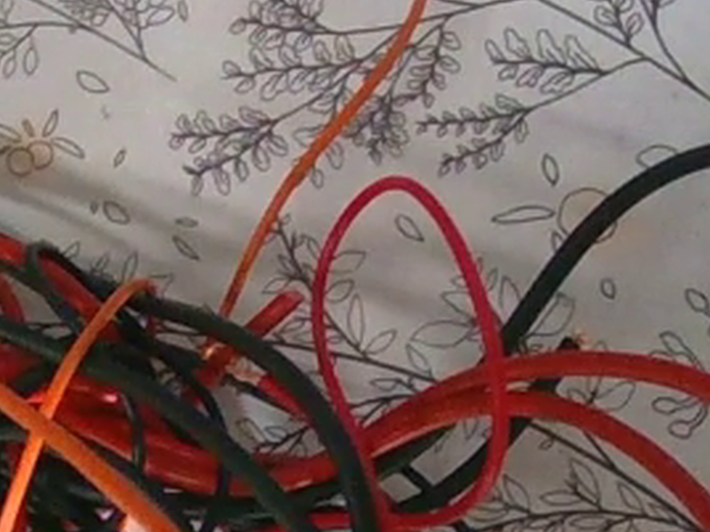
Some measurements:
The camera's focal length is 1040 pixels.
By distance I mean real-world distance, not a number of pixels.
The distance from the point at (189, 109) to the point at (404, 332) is 0.053 m.
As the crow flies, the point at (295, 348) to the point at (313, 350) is 0.003 m.
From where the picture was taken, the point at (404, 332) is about 0.169 m away.
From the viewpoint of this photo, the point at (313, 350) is 0.170 m away.
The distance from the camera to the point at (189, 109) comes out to 0.177 m.
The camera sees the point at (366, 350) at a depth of 0.169 m.
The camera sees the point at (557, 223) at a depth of 0.168 m.
